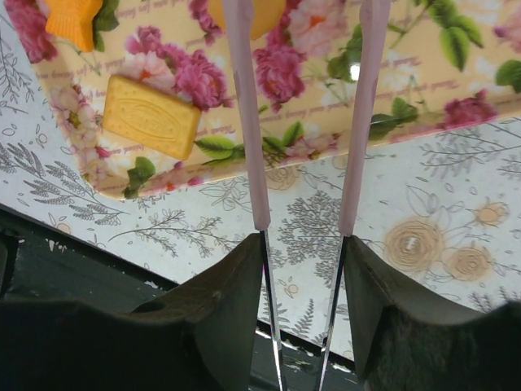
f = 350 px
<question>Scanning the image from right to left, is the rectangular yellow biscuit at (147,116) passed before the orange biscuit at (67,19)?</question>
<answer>yes</answer>
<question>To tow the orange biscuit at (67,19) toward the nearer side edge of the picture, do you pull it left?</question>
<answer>yes</answer>
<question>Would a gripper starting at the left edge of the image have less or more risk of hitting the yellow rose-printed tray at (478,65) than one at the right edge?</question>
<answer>less</answer>
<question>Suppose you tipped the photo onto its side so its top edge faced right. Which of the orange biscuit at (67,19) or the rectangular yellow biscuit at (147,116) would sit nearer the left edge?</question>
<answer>the rectangular yellow biscuit</answer>
